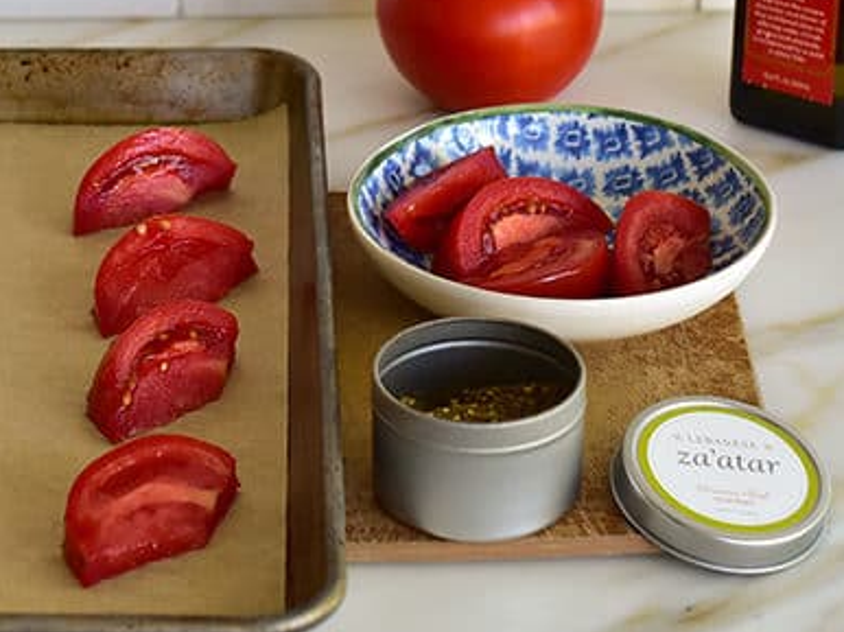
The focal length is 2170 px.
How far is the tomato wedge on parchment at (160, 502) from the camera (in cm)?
74.1
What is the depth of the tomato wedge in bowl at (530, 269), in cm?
90.1
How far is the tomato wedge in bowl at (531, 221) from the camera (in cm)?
92.3
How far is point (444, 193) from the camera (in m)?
0.944
